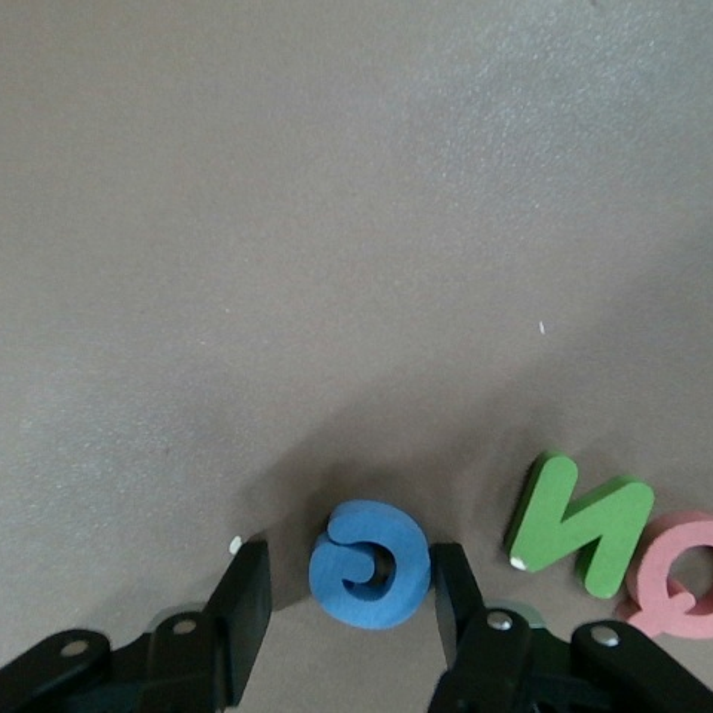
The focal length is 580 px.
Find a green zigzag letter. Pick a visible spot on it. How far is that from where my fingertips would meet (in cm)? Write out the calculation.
Where the fingertips would meet: pixel (351, 568), depth ≈ 16.4 cm
Green zigzag letter: pixel (602, 526), depth ≈ 14.4 cm
Forward = object depth - fingertip depth = 14.4 - 16.4 = -2.0 cm
Right of the fingertips ≈ 6.4 cm
Down from the fingertips ≈ -1.8 cm
Total distance = √(forward² + right² + down²) = √((-2.0)² + 6.4² + (-1.8)²) = 6.9 cm
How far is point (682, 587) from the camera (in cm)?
14.8
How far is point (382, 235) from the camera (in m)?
0.146
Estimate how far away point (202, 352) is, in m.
0.151
